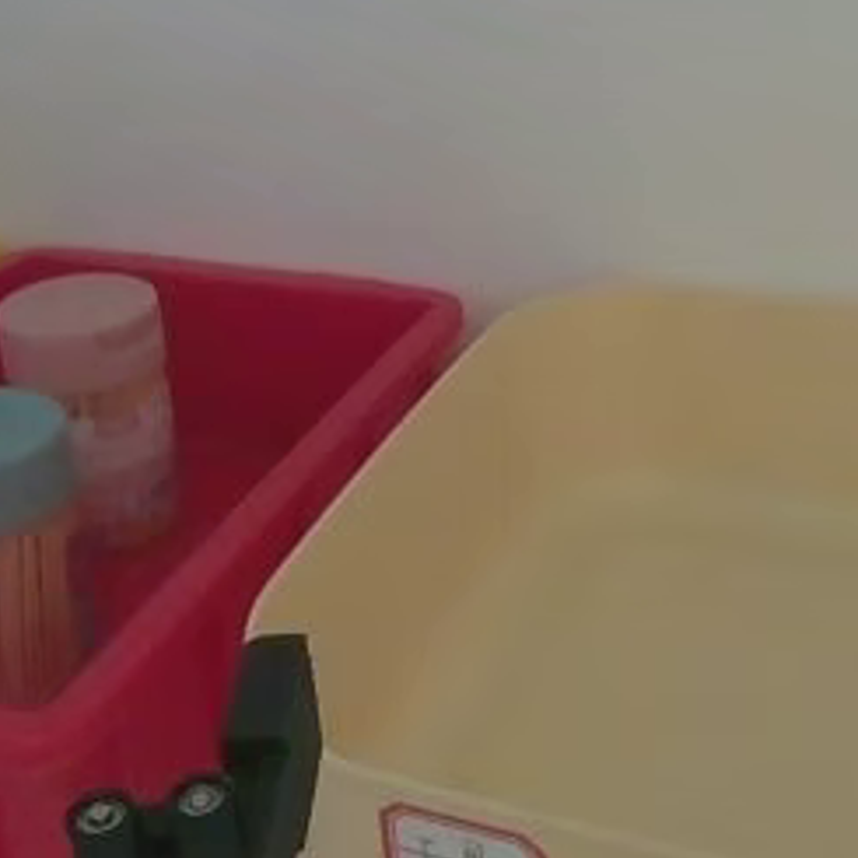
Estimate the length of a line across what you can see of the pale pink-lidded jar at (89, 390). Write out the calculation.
Real span ~ 8.6 cm
Opposite edges: (71, 279), (115, 545)
Apparent span = sqrt((115 - 71)**2 + (545 - 279)**2) = 270 px
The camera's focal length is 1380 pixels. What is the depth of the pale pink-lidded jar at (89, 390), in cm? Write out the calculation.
Depth = focal length * real span / apparent span = 1380 * 8.6 / 270 = 44.0 cm
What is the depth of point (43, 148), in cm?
50.5
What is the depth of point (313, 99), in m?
0.468
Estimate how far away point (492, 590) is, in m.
0.420
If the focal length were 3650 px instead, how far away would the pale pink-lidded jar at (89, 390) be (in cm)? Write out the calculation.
Depth = focal length * real span / apparent span = 3650 * 8.6 / 270 = 116.3 cm
